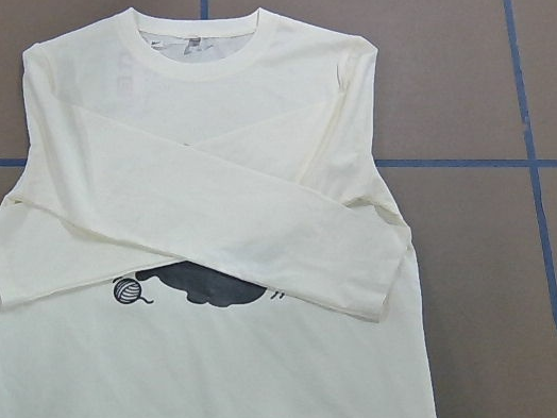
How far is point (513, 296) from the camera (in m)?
0.846
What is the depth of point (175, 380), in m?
0.805
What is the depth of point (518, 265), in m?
0.858
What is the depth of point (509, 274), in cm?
85.5
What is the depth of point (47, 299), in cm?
83.4
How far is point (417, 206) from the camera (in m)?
0.884
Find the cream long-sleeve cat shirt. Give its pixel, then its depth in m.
(196, 260), 0.849 m
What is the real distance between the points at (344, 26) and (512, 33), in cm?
22.1
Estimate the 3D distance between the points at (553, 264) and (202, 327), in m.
0.412
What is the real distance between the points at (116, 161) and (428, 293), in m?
0.397
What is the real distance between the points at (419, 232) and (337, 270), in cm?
11.0
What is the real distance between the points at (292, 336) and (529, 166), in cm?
36.3
